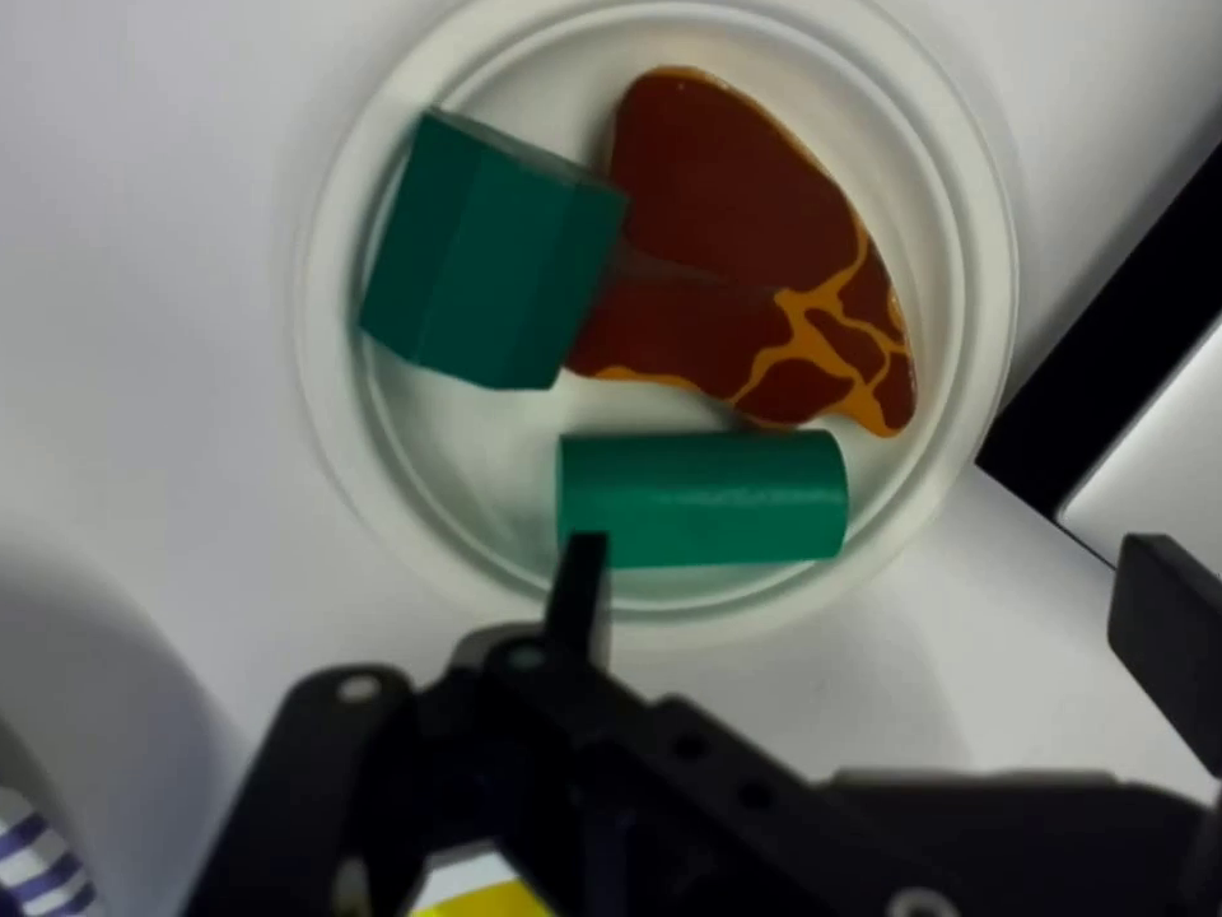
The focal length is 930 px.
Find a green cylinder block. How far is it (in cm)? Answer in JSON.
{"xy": [703, 501], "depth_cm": 20.3}
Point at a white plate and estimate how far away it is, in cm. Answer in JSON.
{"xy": [335, 345], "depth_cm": 18.9}
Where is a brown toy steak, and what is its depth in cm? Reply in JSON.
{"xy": [727, 215], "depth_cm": 19.6}
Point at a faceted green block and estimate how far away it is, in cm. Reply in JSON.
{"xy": [493, 255], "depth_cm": 16.7}
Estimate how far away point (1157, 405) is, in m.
0.199
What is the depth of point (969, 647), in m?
0.255
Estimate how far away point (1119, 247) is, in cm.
22.7
